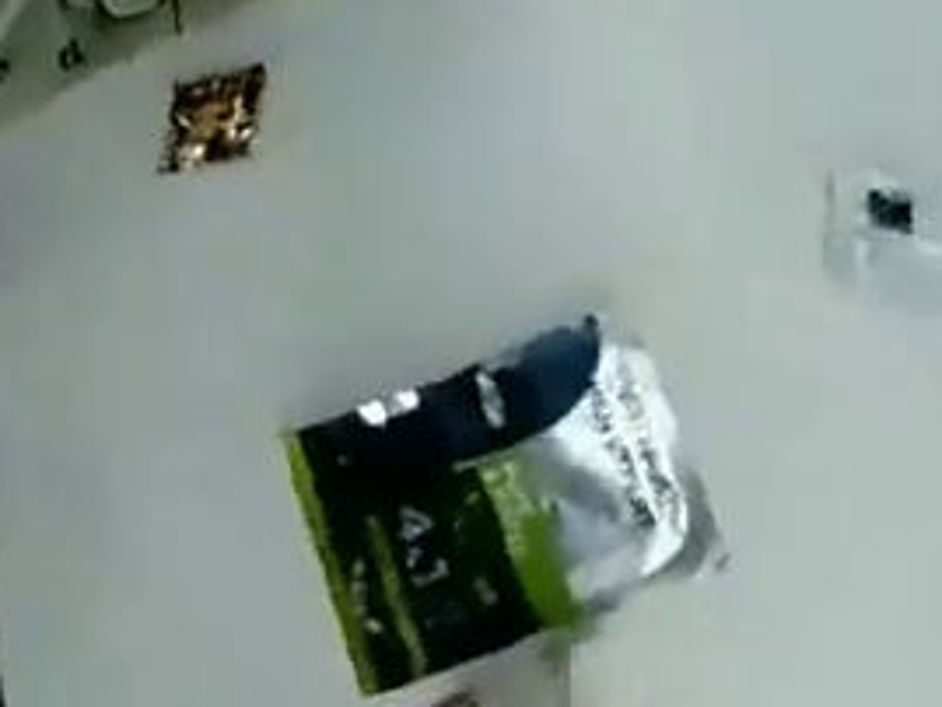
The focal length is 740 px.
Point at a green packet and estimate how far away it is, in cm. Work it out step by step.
Position in the image: (488, 505)
Edge pixels: (322, 568), (677, 435)
Apparent span = √((677 - 322)² + (568 - 435)²) = 379 px
Actual span ≈ 15.7 cm
Depth = focal length × actual span / apparent span = 740 × 15.7 / 379 = 30.7 cm
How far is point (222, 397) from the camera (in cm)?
31.2
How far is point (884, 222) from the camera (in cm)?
31.2
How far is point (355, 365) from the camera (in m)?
0.311
